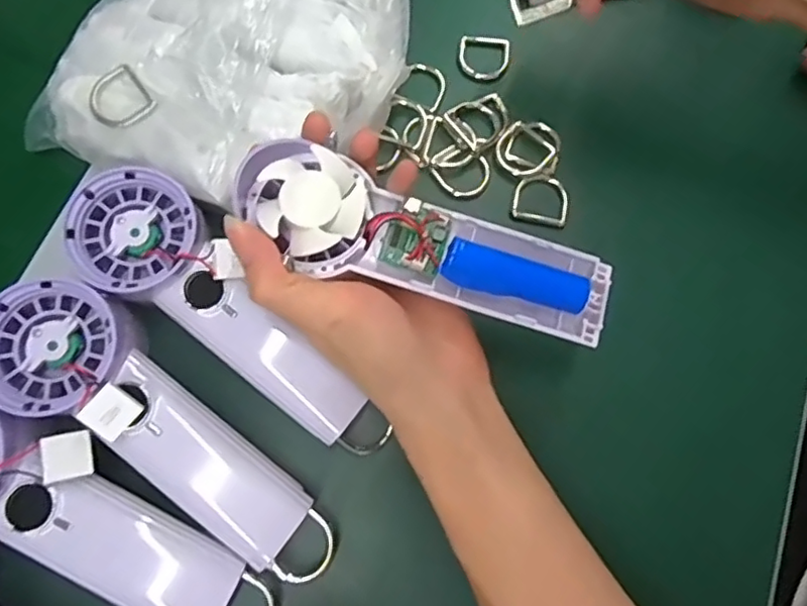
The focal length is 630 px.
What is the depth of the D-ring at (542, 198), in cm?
37.4
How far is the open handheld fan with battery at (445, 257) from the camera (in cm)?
28.7
